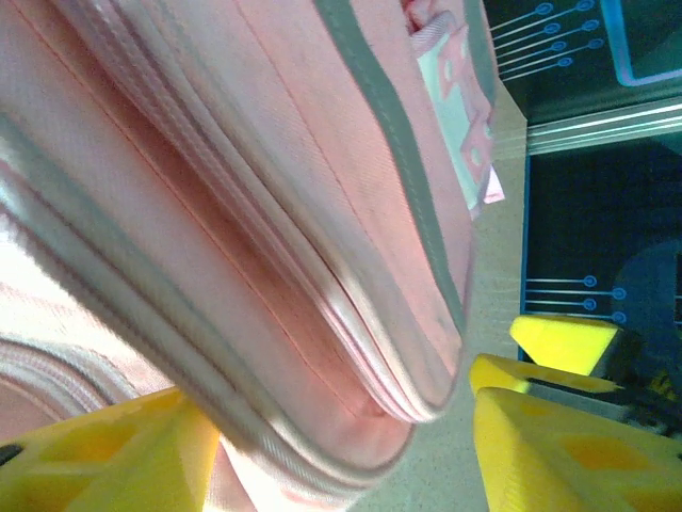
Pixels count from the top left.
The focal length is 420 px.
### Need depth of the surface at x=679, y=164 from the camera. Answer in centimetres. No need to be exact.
61 cm

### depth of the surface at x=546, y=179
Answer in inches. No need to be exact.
29 in

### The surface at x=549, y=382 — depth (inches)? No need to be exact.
7 in

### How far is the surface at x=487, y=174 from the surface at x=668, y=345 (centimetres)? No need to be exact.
50 cm

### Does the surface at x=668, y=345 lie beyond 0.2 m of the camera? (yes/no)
yes

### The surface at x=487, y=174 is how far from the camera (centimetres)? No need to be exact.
28 cm

